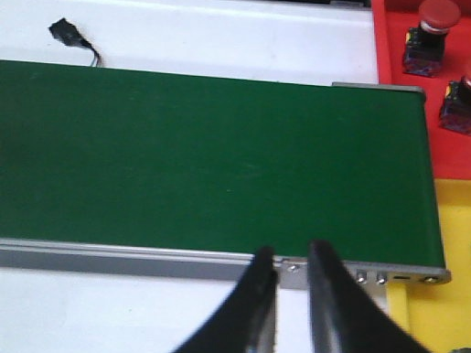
(1) How big is the sideways gap from the hand to the yellow tray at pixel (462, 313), and which way? In centimeters, please. Format: JSON Positive means right.
Solution: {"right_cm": 12.8}
(2) how far to the red button at pixel (440, 13) from the fingertips
In centimeters, please. Format: JSON
Solution: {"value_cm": 35.9}
(3) Would the hand remain short of the yellow tray following a 28 cm forward move along its axis? Format: JSON
Solution: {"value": false}
